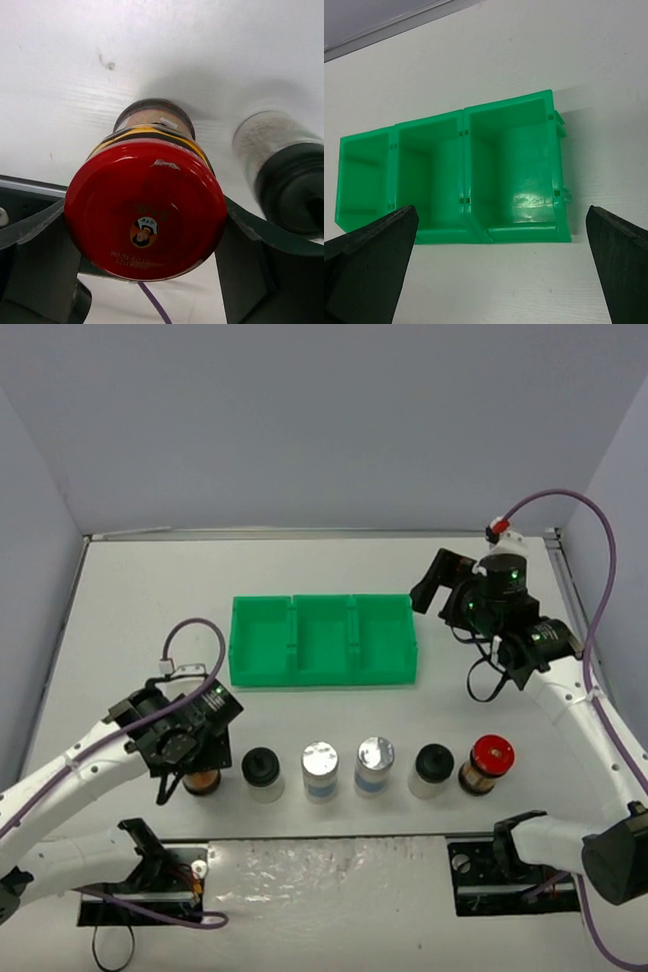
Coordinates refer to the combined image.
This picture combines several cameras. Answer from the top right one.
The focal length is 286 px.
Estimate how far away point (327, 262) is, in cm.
7.6
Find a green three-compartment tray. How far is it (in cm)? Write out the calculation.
Position in the image: (510, 232)
Opposite edges: (450, 112), (453, 244)
Apparent span = √((453 − 450)² + (244 − 112)²) = 132 px
Real span ≈ 18.4 cm
Depth = focal length × real span ÷ apparent span = 286 × 18.4 ÷ 132 = 39.9 cm
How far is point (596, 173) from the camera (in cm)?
37.1
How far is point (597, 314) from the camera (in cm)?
34.4
